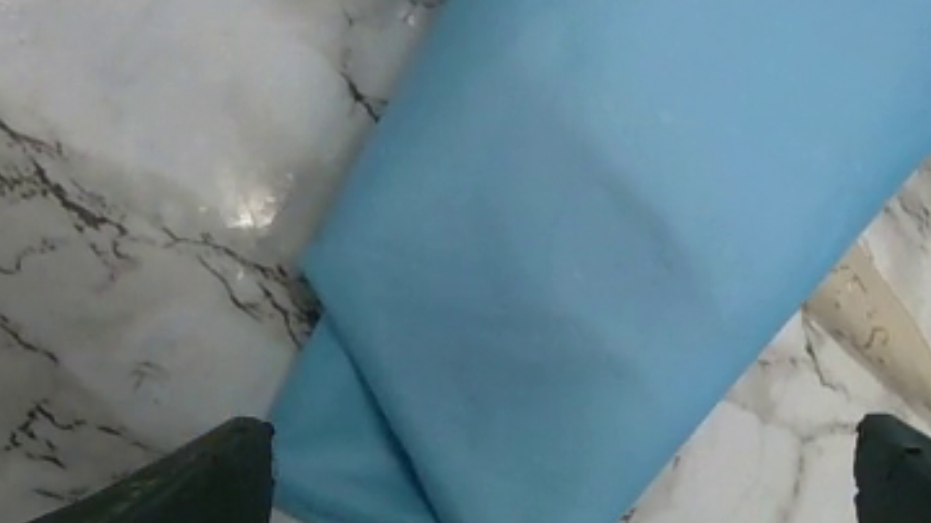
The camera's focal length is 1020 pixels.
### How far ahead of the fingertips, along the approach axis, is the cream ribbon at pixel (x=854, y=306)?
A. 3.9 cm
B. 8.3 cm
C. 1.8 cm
B.

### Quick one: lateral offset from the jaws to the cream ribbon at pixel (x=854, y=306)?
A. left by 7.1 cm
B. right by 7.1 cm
B.

